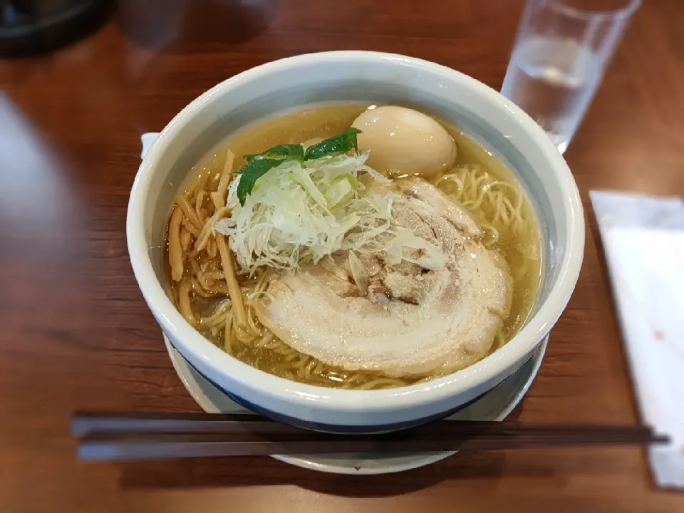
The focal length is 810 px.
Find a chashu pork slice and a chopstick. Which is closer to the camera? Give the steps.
Chashu pork slice: pixel (407, 302), depth ≈ 35.2 cm
Chopstick: pixel (315, 442), depth ≈ 31.2 cm
Comparison: 31.2 < 35.2
Answer: chopstick
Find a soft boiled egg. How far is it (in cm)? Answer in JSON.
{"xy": [405, 142], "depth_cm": 38.5}
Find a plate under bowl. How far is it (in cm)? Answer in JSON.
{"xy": [369, 461], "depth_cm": 32.0}
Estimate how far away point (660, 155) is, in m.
0.45
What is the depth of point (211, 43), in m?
0.50
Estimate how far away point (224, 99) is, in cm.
36.8
